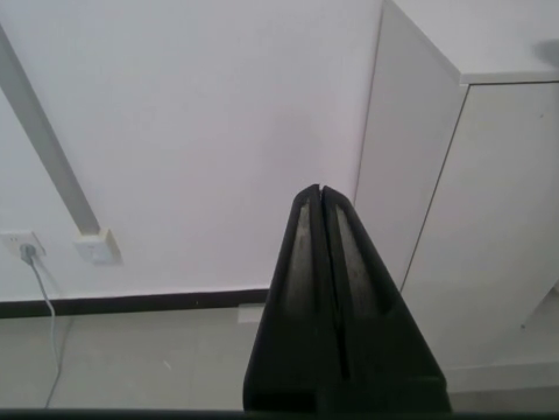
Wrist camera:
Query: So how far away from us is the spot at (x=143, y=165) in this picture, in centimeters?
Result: About 81.4 cm.
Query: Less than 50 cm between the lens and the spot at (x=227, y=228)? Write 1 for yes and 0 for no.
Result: 0
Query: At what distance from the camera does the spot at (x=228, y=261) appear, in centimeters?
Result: About 104.1 cm.
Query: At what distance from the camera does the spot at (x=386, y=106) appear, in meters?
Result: About 0.629 m.
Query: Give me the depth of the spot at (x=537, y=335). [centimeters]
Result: About 92.4 cm.
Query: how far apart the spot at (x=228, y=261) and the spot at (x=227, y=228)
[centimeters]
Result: About 13.1 cm.
